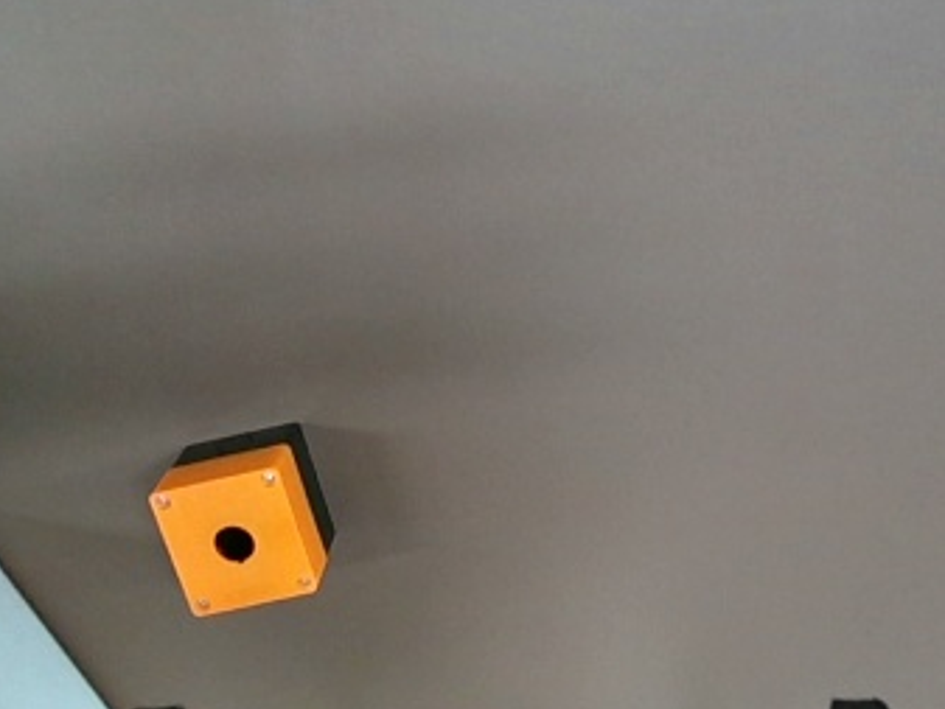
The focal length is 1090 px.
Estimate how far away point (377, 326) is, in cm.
61.2
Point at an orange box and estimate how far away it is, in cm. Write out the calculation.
Pixel: (242, 514)
Opposite edges: (218, 440), (268, 601)
Size in pixels = sqrt((268 - 218)**2 + (601 - 440)**2) = 169 px
Actual size ~ 9.5 cm
Distance from the camera = focal length * actual size / size in pixels = 1090 * 9.5 / 169 = 61.3 cm
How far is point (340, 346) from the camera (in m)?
0.615
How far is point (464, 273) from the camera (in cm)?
60.5
